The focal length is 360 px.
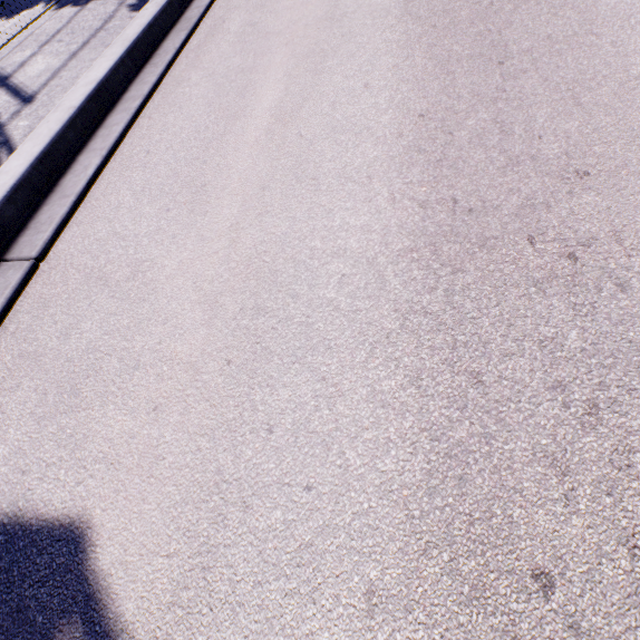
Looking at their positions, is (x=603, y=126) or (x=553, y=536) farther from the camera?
(x=603, y=126)

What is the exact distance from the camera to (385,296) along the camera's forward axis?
5.83ft

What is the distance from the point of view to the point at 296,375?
166cm

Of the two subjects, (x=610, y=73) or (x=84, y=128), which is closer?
(x=610, y=73)

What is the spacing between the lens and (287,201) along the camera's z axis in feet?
7.56

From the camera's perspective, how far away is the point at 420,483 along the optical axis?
134 cm

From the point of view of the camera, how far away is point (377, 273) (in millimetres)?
1854

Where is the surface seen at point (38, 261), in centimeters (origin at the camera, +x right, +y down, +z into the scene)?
(-206, -43, 253)

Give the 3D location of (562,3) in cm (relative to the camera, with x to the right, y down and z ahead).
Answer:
(191, -250, 279)

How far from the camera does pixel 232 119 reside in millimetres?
3014

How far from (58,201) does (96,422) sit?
209 centimetres

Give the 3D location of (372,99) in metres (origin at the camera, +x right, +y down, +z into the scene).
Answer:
(0.40, -1.69, 2.69)

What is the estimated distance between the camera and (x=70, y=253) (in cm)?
253

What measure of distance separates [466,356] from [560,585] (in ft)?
2.54

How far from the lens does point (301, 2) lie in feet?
13.4

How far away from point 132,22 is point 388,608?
6086 millimetres

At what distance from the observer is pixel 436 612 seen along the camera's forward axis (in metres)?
1.15

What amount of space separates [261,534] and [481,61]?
3328 millimetres

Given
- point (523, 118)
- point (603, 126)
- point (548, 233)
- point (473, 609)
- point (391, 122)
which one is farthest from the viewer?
point (391, 122)

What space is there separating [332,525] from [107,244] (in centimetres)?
234

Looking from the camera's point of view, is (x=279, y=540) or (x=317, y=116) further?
(x=317, y=116)

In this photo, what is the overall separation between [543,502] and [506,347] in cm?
57

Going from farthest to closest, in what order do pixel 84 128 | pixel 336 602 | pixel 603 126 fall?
1. pixel 84 128
2. pixel 603 126
3. pixel 336 602
